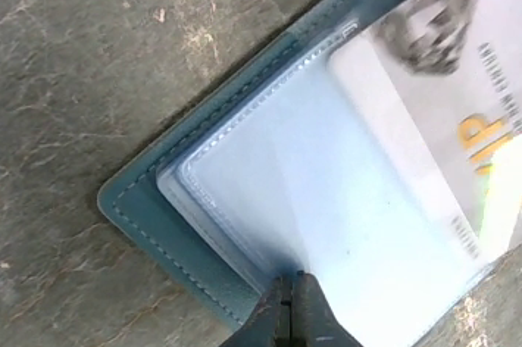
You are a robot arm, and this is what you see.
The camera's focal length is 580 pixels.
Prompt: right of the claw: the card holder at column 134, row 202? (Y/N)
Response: N

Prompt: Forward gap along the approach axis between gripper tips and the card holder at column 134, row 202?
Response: About 0.5 centimetres

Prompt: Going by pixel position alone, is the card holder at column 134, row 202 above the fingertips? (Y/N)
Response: Y

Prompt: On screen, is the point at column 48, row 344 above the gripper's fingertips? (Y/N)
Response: N

